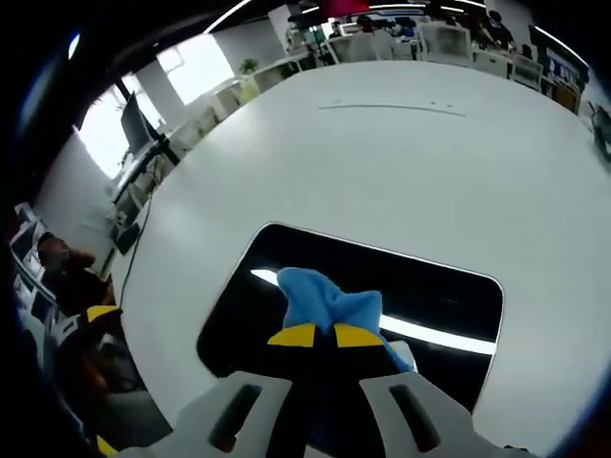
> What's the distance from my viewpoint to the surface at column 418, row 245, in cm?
Its depth is about 14.8 centimeters.
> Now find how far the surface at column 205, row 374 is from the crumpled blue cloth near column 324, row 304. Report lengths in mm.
I'd say 146 millimeters.
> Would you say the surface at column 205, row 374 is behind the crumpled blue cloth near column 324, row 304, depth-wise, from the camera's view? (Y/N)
Y
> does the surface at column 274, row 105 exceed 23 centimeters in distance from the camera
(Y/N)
Y
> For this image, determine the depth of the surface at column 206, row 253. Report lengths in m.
0.223 meters, roughly.
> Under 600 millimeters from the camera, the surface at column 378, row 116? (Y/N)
Y
